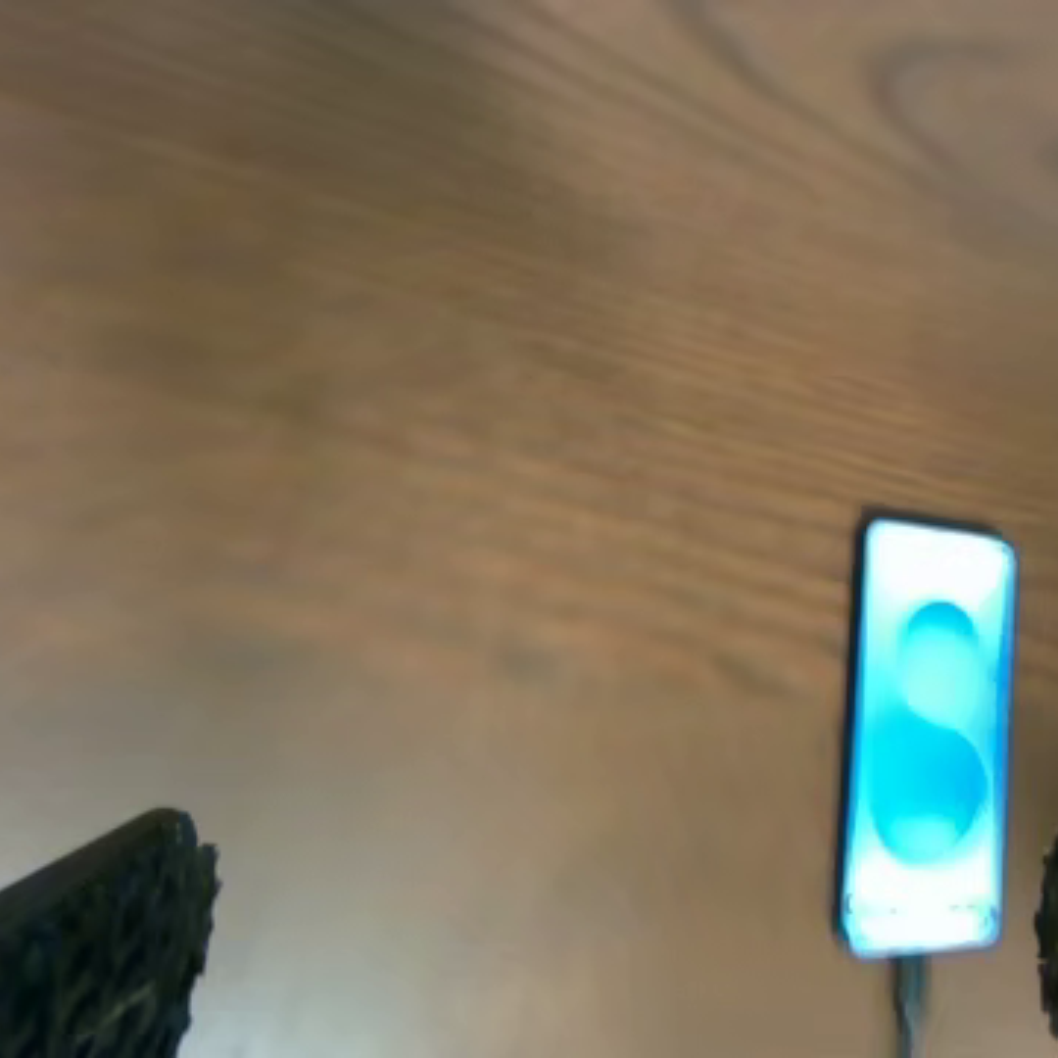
1. depth from camera for the phone
I need it in centimeters. Round it. Format: JSON
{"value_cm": 36}
2. I need the length of the phone. I need it in centimeters. Round it. Format: JSON
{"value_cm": 16}
